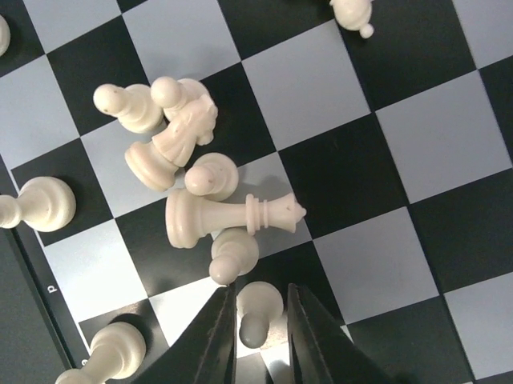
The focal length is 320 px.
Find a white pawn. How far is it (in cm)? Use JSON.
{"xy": [45, 204], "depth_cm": 10.3}
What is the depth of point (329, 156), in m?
0.10
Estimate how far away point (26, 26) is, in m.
0.11
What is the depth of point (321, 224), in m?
0.10
